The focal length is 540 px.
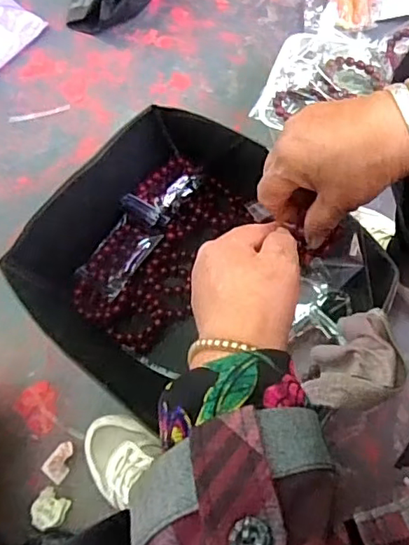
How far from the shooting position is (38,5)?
1.11m

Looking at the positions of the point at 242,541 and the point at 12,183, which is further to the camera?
the point at 12,183

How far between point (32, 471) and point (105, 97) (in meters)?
0.61

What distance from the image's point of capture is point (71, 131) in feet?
3.26

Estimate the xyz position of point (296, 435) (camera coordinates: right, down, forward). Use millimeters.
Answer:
(46, 77, 268)

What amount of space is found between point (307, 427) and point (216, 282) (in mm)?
93

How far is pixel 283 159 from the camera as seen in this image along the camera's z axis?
0.33 m

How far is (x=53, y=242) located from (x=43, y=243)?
0.01m

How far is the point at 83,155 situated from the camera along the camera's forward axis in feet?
3.17

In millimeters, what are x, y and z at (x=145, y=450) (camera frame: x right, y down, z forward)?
(-66, 212, 720)

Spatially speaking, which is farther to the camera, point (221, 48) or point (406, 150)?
point (221, 48)

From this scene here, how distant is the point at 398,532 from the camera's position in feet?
1.18

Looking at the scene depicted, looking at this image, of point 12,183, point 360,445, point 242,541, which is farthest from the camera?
point 12,183

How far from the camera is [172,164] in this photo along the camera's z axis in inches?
32.48

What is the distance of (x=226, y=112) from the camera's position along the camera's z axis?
93.2cm

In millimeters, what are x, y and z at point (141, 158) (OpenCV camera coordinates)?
(-90, -170, 803)

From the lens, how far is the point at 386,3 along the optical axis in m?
0.93

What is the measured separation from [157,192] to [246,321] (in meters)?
0.56

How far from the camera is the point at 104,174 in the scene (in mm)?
799

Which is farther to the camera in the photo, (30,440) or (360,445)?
(30,440)

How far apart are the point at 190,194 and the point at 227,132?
148mm

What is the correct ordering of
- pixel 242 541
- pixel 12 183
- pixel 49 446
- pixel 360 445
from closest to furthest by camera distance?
pixel 242 541, pixel 360 445, pixel 49 446, pixel 12 183

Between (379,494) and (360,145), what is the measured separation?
1.773 feet
